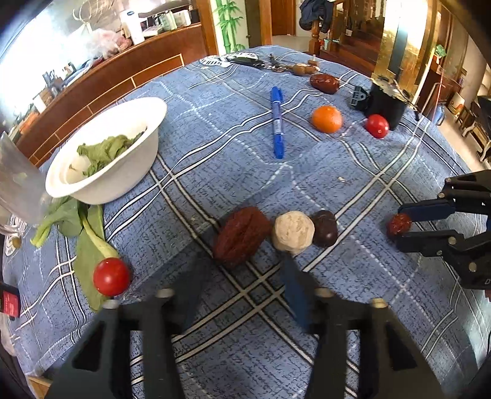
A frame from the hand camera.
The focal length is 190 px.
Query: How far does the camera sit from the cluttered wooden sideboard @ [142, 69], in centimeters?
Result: 47.1 cm or so.
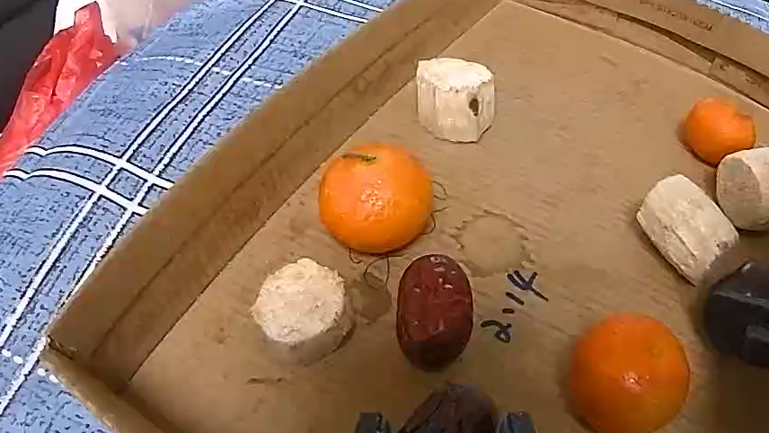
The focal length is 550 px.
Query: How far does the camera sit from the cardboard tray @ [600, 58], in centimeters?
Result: 26.2 cm or so.
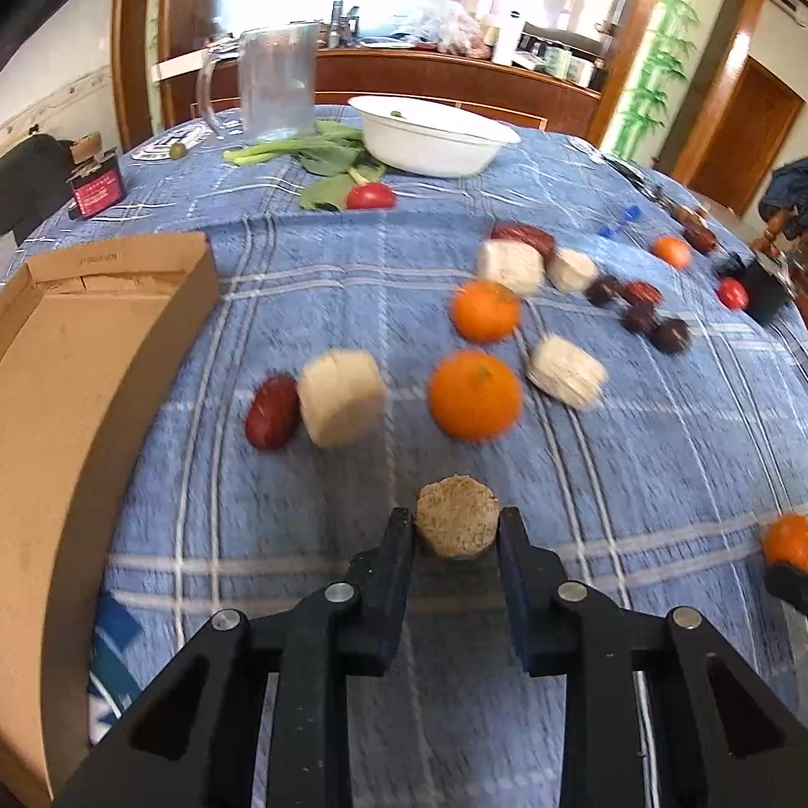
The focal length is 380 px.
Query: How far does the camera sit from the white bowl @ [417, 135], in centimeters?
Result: 22.9 cm or so.
